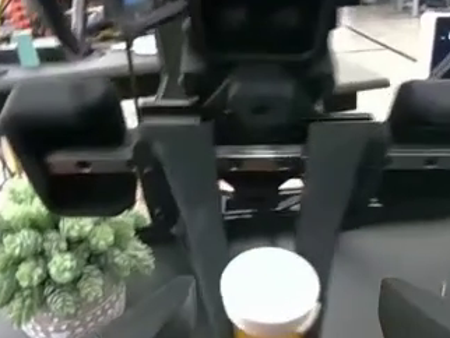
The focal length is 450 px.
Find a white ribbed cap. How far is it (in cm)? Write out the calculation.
Pixel: (270, 280)
Edge pixels: (221, 293), (319, 293)
Span in the image = 319 − 221 = 98 px
Real span ≈ 2.6 cm
Distance = focal length × real span / span in the image = 450 × 2.6 / 98 = 11.9 cm
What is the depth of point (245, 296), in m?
0.120
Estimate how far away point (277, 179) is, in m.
0.187
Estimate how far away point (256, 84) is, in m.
0.166
